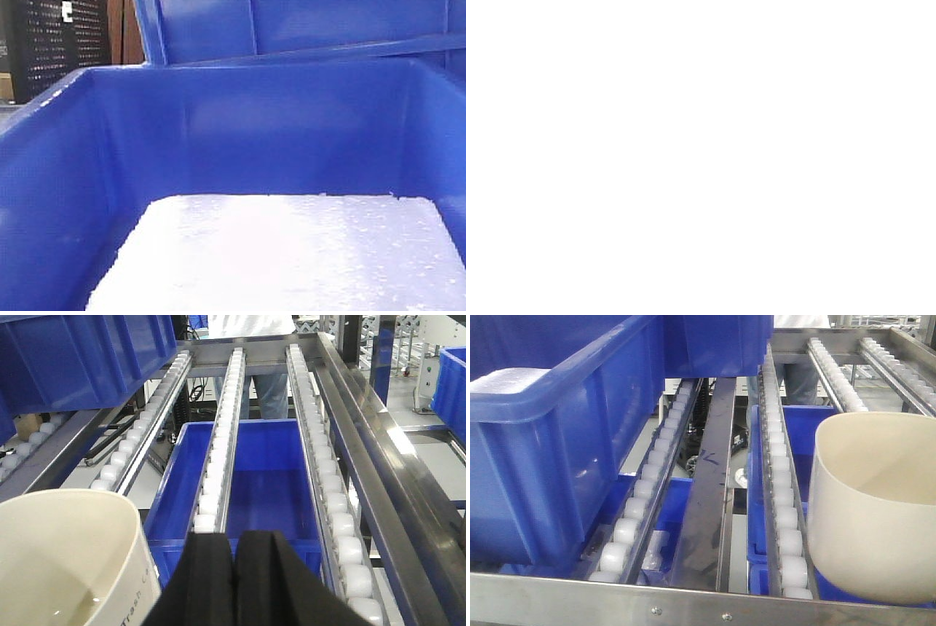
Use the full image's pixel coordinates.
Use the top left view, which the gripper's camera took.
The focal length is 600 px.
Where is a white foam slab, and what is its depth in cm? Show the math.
Position in the image: (283, 259)
Opposite edges: (115, 259), (458, 254)
Size in pixels = sqrt((458 - 115)^2 + (259 - 254)^2) = 343 px
Physical size: about 23.9 cm
Distance from the camera = focal length * physical size / size in pixels = 600 * 23.9 / 343 = 41.8 cm
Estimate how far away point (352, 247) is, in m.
0.429
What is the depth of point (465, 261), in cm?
42.6
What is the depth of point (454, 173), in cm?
45.4
